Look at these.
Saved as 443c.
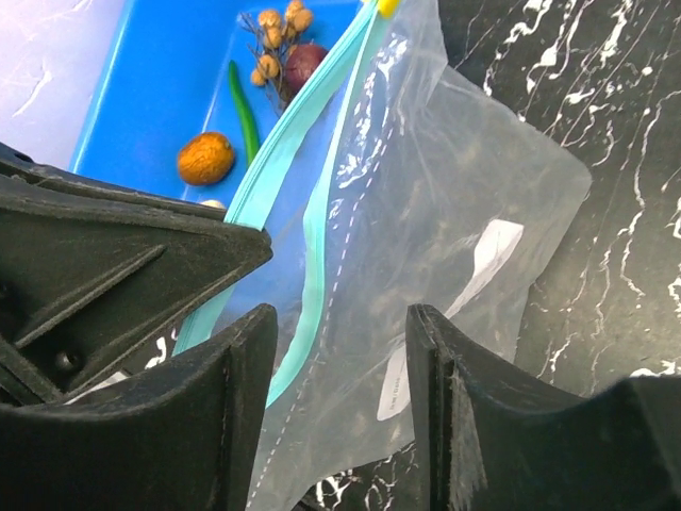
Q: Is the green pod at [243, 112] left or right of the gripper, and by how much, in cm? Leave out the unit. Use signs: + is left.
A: 12.5
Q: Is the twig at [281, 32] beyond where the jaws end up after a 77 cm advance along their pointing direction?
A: Nope.
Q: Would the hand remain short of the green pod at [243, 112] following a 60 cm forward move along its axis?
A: Nope.
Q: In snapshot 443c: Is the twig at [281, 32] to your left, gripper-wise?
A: Yep.
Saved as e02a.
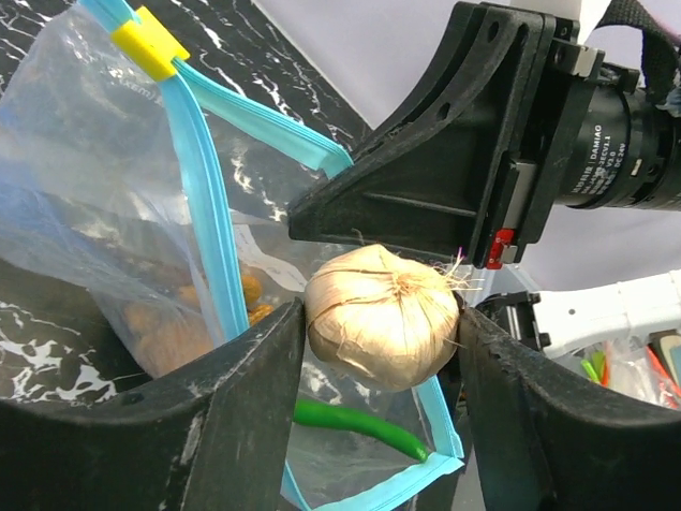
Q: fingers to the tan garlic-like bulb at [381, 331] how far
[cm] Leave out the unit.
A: 1.8
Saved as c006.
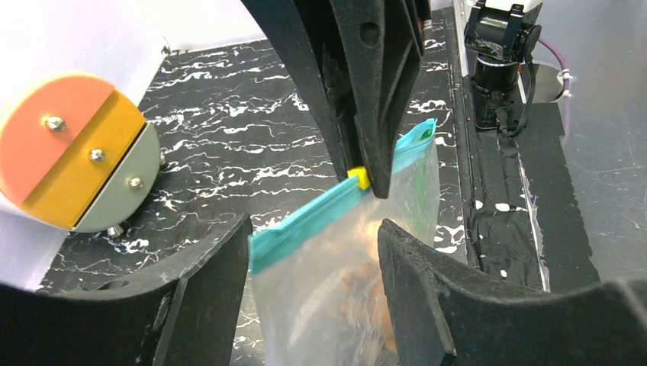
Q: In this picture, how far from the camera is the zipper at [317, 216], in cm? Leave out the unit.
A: 13.4
